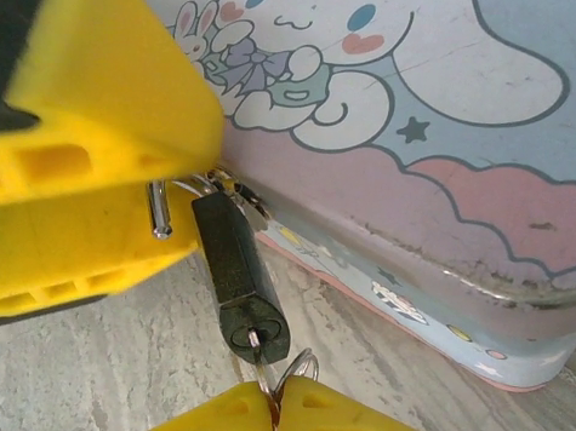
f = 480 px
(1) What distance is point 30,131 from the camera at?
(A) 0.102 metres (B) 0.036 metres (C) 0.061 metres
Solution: (C)
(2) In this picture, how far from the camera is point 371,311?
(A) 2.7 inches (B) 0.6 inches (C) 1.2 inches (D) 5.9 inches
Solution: (D)
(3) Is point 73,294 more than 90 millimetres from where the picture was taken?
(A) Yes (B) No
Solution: (A)
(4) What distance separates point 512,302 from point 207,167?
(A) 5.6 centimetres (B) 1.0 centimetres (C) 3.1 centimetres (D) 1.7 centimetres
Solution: (A)
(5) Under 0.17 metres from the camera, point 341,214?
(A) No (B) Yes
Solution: (B)
